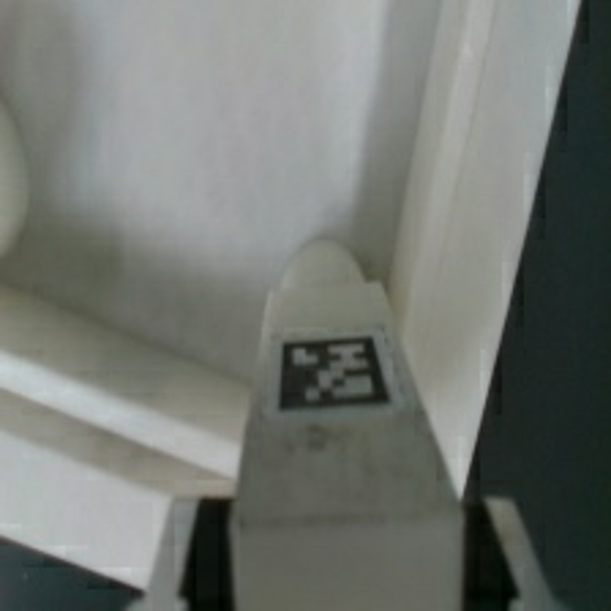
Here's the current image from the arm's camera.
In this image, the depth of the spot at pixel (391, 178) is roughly 14 centimetres.
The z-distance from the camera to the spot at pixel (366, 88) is 14 centimetres.
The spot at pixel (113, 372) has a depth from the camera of 13 centimetres.
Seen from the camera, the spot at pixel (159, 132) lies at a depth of 14 centimetres.
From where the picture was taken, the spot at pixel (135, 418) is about 13 centimetres away.
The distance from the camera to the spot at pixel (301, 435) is 7 centimetres.
